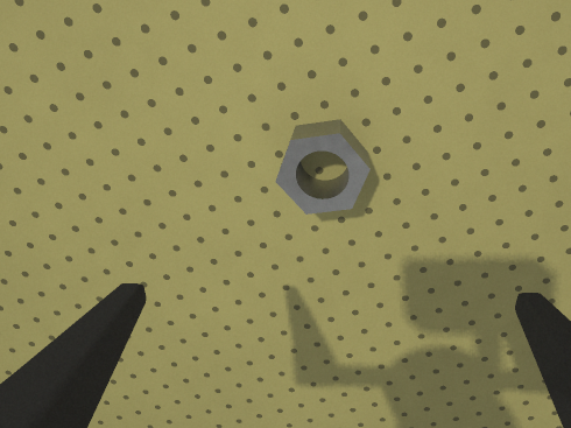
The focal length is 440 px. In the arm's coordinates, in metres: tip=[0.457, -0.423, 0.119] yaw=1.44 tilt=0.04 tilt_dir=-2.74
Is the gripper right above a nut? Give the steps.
Nut: at (314, 188)
Where the gripper would land: (338, 160)
Error right in the picture ≈ -0.012 m
Error up in the picture ≈ -0.011 m
Picture right, in the arm's axes = (cos(yaw), sin(yaw)) = (cos(1.44), sin(1.44)) = (0.130, 0.991)
Picture up, in the arm's axes = (-sin(yaw), cos(yaw)) = (-0.991, 0.130)
Move = error right · picture right + error up · picture up = -0.012 · (0.130, 0.991) + (-0.011) · (-0.991, 0.130) = (0.009, -0.013) m
New position = tip + move = (0.457, -0.423) + (0.009, -0.013) = (0.466, -0.436) m
Distance to move = √(0.009² + (-0.013)²) = 0.016 m
Lined up (within 0.02 m)? 0.016 < 0.02, so yes
